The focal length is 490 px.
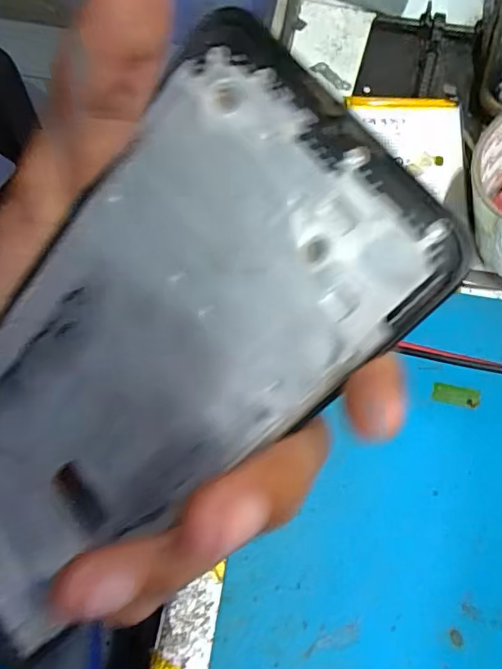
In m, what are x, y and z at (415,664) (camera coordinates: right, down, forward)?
(0.072, 0.144, 0.201)

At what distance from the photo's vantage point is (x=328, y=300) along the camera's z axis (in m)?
0.093

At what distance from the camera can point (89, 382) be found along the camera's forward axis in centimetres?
11.9

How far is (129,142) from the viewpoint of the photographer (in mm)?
109

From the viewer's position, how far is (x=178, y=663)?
20.2 centimetres

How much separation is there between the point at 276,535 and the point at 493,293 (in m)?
0.170

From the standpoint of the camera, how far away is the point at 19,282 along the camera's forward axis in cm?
12.7

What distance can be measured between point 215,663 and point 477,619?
11.8 cm

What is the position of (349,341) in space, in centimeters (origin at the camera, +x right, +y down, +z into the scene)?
(1.9, 0.1, 9.2)

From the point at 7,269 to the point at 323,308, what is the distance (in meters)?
0.081

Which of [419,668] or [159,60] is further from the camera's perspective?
[419,668]

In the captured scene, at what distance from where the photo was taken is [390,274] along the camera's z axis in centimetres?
8.8

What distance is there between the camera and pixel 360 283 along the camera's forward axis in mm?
91

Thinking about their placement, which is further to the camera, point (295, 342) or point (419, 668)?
point (419, 668)

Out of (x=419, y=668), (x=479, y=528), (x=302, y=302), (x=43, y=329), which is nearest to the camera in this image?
(x=302, y=302)

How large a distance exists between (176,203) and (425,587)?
0.201 m

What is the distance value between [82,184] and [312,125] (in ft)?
0.175

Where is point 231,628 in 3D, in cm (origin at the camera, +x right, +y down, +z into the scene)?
(-0.8, 12.8, 20.5)

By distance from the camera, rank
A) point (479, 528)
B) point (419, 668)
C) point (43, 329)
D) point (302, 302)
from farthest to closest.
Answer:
point (479, 528), point (419, 668), point (43, 329), point (302, 302)

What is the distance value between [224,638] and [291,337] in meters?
0.170

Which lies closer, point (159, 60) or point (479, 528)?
point (159, 60)

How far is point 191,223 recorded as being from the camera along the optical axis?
0.349ft

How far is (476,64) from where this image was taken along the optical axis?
1.020 feet
